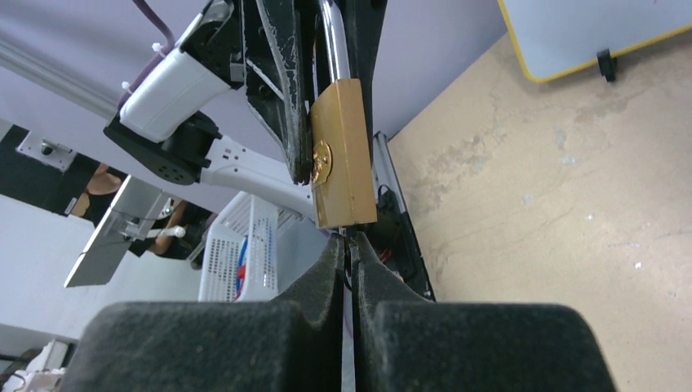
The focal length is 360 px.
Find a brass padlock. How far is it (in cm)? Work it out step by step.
Location: (342, 171)
Edge pixels: (330, 84), (347, 225)
Apparent size = √((347 − 330)² + (225 − 84)²) = 142 px
Real size ≈ 5.0 cm
Distance = focal length × real size / apparent size = 360 × 5.0 / 142 = 12.7 cm
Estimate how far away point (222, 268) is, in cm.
101.3
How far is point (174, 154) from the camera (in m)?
0.447
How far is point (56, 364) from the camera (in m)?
2.064
